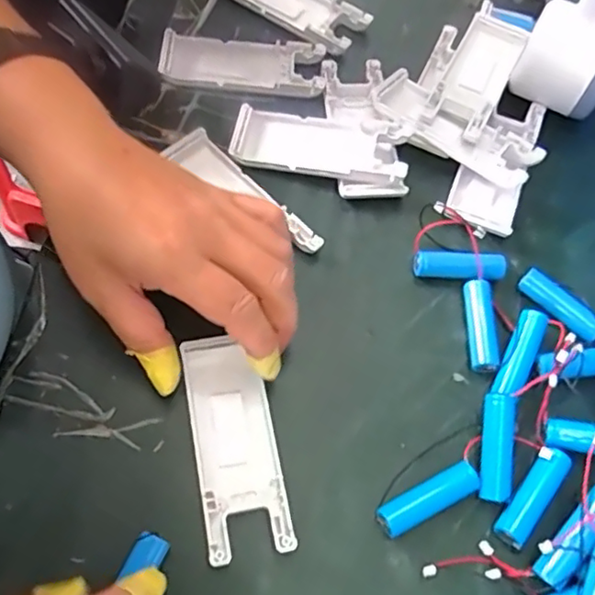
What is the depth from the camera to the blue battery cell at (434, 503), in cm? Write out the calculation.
Opposite edges: (382, 526), (476, 472)
True size across the view ≈ 5.2 cm
Apparent size = √((476 - 382)² + (526 - 472)²) = 108 px
Focal length ≈ 600 px
Depth = focal length · true size / apparent size = 600 · 5.2 / 108 = 28.9 cm
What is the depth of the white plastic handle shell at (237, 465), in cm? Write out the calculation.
Opposite edges: (187, 341), (225, 567)
True size across the view ≈ 11.2 cm
Apparent size = √((225 - 187)² + (567 - 341)²) = 229 px
Depth = focal length · true size / apparent size = 600 · 11.2 / 229 = 29.3 cm
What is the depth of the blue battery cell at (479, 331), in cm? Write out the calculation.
Opposite edges: (477, 279), (486, 372)
True size across the view ≈ 5.1 cm
Apparent size = √((486 - 477)² + (372 - 279)²) = 93 px
Depth = focal length · true size / apparent size = 600 · 5.1 / 93 = 32.9 cm
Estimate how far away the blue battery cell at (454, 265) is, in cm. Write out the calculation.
Opposite edges: (413, 263), (507, 268)
True size across the view ≈ 5.3 cm
Apparent size = √((507 - 413)² + (268 - 263)²) = 94 px
Depth = focal length · true size / apparent size = 600 · 5.3 / 94 = 33.8 cm
